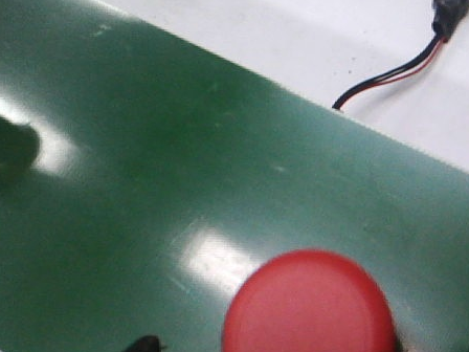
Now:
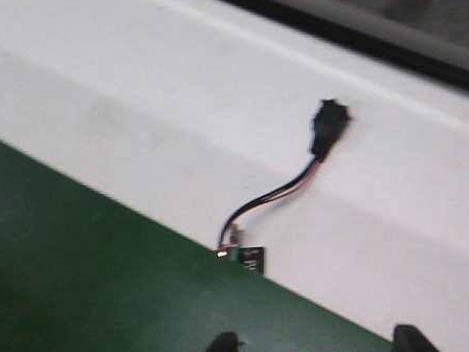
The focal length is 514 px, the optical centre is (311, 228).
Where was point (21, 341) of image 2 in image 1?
[97, 220]
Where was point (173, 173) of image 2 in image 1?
[259, 55]
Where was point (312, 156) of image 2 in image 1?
[435, 33]
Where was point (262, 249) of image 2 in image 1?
hidden
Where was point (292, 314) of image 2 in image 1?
[456, 194]
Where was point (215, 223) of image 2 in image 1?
hidden
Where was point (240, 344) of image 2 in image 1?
on the gripper
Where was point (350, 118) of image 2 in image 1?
out of view
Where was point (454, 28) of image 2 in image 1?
out of view
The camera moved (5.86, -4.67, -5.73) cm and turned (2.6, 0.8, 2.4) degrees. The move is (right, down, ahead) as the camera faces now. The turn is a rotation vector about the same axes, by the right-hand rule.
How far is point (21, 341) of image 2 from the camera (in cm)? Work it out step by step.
Same point in image 1: (97, 220)
Lens distortion: small
Corrected for the turn = (97, 220) rotated by (-2.6, -0.8, -2.4) degrees = (89, 253)
Parallax in y = 253 - 341 = -88 px
Pixels from centre = 253 - 228 = 25 px
Depth = (focal length × move down - pixels from centre × move ahead) / parallax = (514 × (-4.67) - 25 × (-5.73)) / (-88) = (-2400.38 - (-143.25)) / (-88) = -2257.13 / (-88) = 25.6 cm
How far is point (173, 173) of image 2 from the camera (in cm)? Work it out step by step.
Same point in image 1: (259, 55)
Lens distortion: small
Corrected for the turn = (259, 55) rotated by (-2.6, -0.8, -2.4) degrees = (246, 83)
Parallax in y = 83 - 173 = -90 px
Pixels from centre = 83 - 228 = -145 px
Depth = (focal length × move down - pixels from centre × move ahead) / parallax = (514 × (-4.67) - (-145) × (-5.73)) / (-90) = (-2400.38 - 830.85) / (-90) = -3231.23 / (-90) = 35.9 cm
